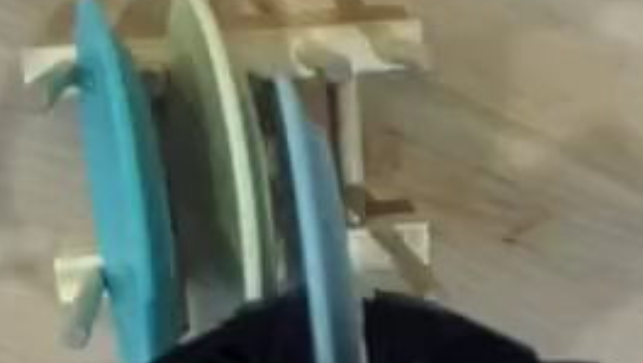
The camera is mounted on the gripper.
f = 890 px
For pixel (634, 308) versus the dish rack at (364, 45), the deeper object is pixel (634, 308).
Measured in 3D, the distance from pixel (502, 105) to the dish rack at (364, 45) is 5.9 centimeters.
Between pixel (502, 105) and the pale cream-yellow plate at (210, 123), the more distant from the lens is pixel (502, 105).
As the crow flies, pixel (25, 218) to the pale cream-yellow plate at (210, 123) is 10.9 centimeters.
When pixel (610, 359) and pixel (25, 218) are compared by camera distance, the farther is pixel (610, 359).
